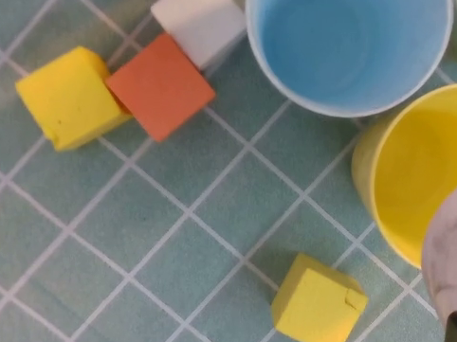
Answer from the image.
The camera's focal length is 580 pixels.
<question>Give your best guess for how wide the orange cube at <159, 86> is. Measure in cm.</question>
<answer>Around 3.6 cm, I'd say.</answer>
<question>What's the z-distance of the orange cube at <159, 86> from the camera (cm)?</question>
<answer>26.3 cm from the camera.</answer>
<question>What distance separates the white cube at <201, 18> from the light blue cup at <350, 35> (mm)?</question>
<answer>I'd say 80 mm.</answer>
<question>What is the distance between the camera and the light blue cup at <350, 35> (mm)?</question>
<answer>Looks like 301 mm.</answer>
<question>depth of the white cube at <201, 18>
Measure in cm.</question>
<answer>The depth is 26.8 cm.</answer>
